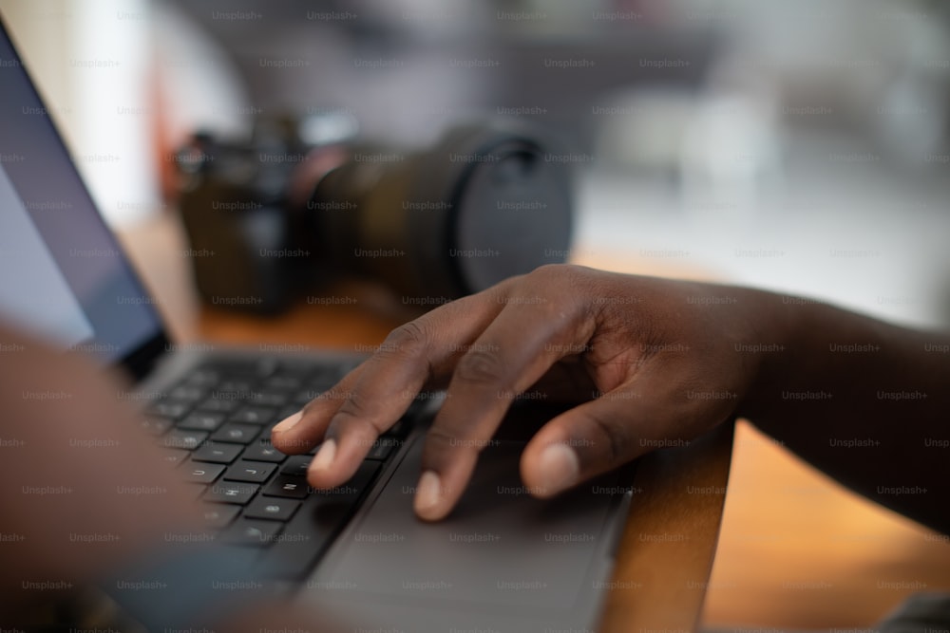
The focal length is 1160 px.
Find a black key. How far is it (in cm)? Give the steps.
Pixel: (314, 529)
Edge pixels: (269, 576), (376, 463)
Size in pixels = √((376 − 269)² + (576 − 463)²) = 156 px
Actual size ≈ 5.7 cm
Distance from the camera = focal length × actual size / size in pixels = 1160 × 5.7 / 156 = 42.4 cm
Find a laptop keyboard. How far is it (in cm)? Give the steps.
Pixel: (253, 467)
Edge pixels: (190, 374), (329, 545)
Size in pixels = √((329 − 190)² + (545 − 374)²) = 220 px
Actual size ≈ 9.0 cm
Distance from the camera = focal length × actual size / size in pixels = 1160 × 9.0 / 220 = 47.5 cm
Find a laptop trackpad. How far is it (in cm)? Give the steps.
Pixel: (478, 541)
Edge pixels: (327, 569), (603, 530)
Size in pixels = √((603 − 327)² + (569 − 530)²) = 279 px
Actual size ≈ 9.9 cm
Distance from the camera = focal length × actual size / size in pixels = 1160 × 9.9 / 279 = 41.2 cm
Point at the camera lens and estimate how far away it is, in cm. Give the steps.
Pixel: (446, 212)
Edge pixels: (312, 229), (570, 198)
Size in pixels = √((570 − 312)² + (229 − 198)²) = 260 px
Actual size ≈ 14.7 cm
Distance from the camera = focal length × actual size / size in pixels = 1160 × 14.7 / 260 = 65.6 cm
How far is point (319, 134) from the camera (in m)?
0.78
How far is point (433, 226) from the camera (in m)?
0.63
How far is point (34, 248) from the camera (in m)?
0.53
